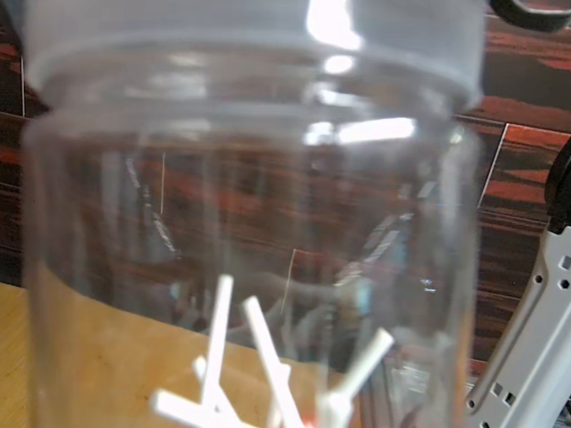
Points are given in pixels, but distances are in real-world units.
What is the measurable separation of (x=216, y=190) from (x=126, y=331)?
0.063 ft

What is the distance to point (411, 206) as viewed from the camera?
0.064 m

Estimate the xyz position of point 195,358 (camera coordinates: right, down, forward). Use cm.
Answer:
(-1.1, 1.6, 5.4)

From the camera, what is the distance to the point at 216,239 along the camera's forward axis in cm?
5.5

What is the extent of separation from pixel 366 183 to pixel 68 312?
0.040 meters

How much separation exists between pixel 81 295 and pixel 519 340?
37.6cm

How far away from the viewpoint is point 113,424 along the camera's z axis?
5.3 centimetres

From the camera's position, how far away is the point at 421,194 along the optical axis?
0.064m

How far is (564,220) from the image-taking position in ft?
1.169

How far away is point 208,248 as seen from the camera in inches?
2.14

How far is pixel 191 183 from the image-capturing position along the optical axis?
5.5cm

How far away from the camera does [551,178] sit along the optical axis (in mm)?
368

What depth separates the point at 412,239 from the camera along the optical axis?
0.064 m

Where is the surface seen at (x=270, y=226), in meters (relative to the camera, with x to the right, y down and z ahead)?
(-0.002, 0.001, 0.056)

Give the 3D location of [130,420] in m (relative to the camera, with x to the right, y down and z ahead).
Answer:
(-0.019, 0.023, 0.053)
